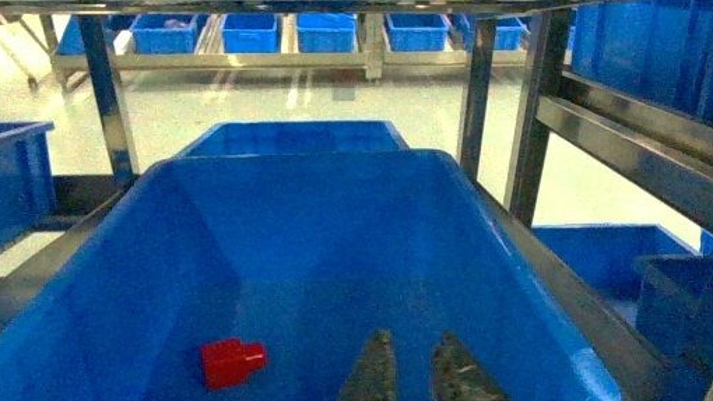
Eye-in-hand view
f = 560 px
| the red block z-depth | 519 millimeters |
| the red block width across | 59 millimeters |
| lens-to-blue box distance | 359 millimeters |
